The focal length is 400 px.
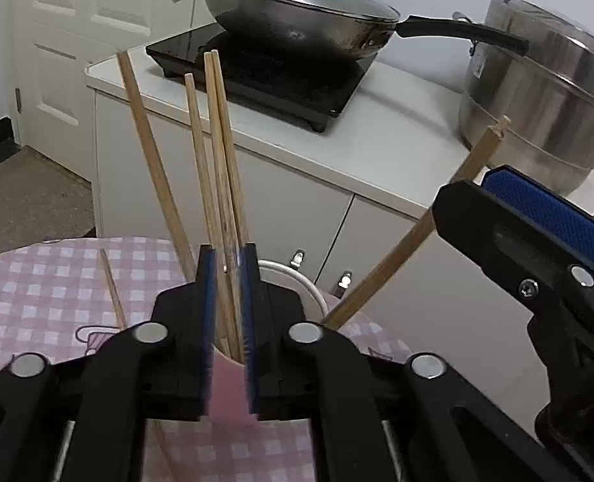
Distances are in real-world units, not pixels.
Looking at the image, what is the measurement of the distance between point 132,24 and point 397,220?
0.93 m

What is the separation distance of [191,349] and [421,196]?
39.8 centimetres

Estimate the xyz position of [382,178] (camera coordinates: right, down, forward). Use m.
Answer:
(0.098, -0.067, 0.442)

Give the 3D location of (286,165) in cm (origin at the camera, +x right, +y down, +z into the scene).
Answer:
(-1.2, -8.6, 44.9)

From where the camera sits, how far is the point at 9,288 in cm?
28.7

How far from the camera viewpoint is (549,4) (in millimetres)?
590

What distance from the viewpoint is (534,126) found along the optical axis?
458mm

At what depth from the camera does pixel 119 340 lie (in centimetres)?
7.6

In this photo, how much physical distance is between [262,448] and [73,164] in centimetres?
144.8

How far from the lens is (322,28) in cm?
45.1

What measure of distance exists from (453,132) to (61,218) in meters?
1.25

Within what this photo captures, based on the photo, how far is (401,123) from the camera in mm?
571

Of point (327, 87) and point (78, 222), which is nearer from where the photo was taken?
point (327, 87)

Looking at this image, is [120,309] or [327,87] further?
[327,87]

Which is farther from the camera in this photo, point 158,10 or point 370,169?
point 158,10

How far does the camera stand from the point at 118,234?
2.101 ft

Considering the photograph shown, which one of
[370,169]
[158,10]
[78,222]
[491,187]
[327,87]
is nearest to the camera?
[491,187]

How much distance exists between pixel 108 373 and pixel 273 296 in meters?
0.05

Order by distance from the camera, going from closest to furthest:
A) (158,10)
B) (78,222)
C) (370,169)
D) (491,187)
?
(491,187)
(370,169)
(158,10)
(78,222)

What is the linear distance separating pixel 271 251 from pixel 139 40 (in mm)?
800

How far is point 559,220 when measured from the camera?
0.336ft

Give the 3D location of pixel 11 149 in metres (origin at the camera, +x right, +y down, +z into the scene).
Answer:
(-1.221, -0.348, 1.364)

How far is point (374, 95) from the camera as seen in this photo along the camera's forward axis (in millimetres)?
628
